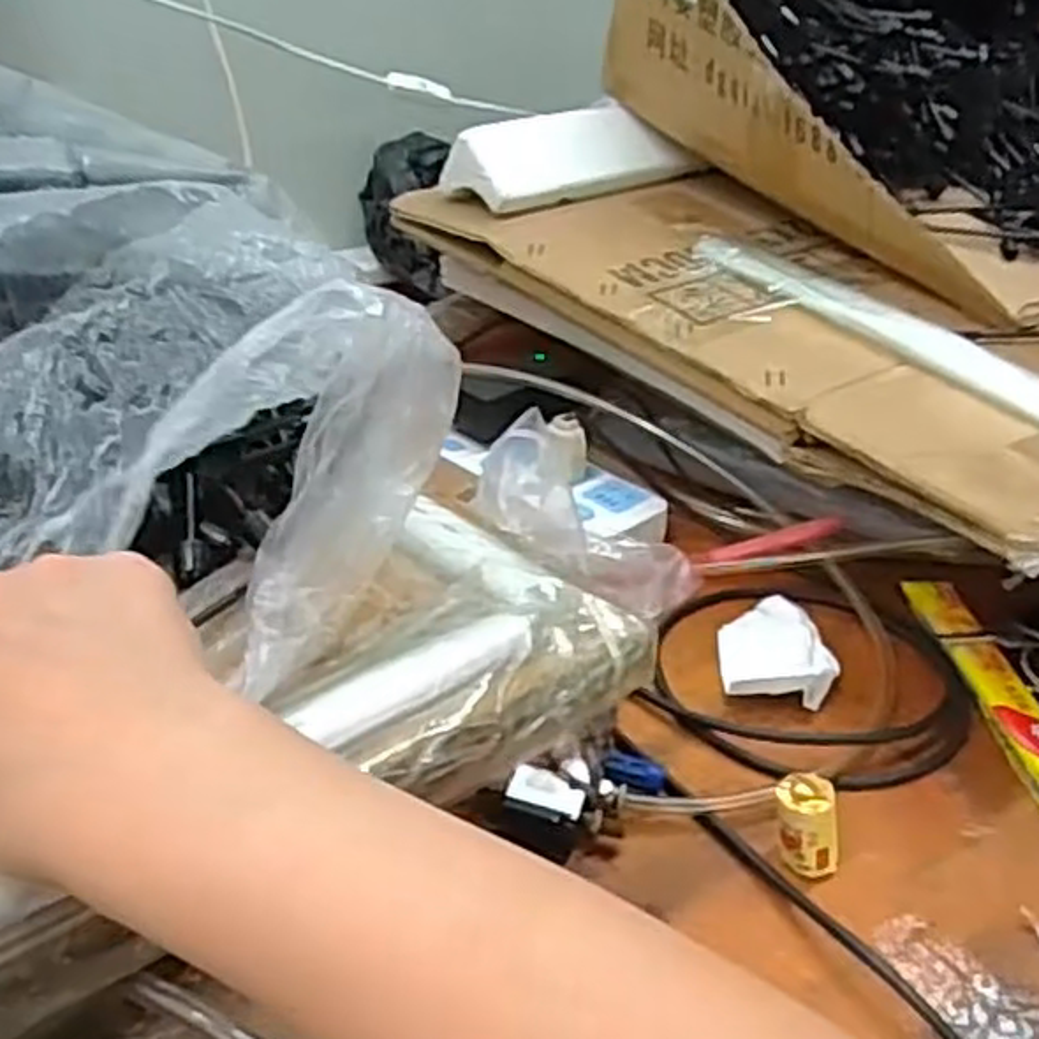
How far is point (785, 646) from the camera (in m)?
0.59
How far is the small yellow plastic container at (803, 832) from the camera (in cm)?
48.5
